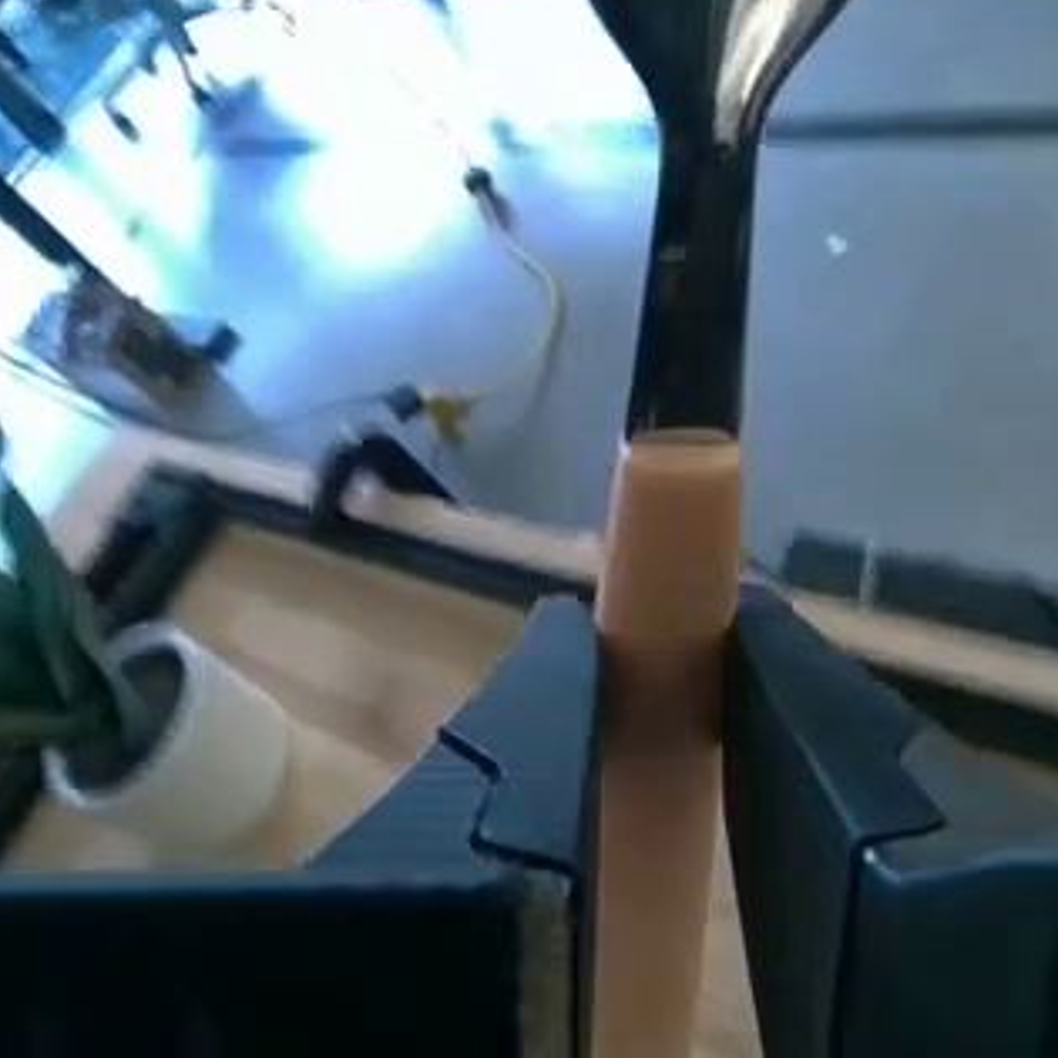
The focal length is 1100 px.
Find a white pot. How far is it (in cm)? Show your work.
Position in the image: (193, 801)
Endpoints: (128, 831), (224, 665)
Size in the image = √((224 − 128)² + (831 − 665)²) = 192 px
True size ≈ 8.9 cm
Depth = focal length × true size ÷ size in the image = 1100 × 8.9 ÷ 192 = 51.0 cm
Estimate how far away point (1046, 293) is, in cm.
159.5
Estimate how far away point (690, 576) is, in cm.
9.2
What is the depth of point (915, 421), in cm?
157.0
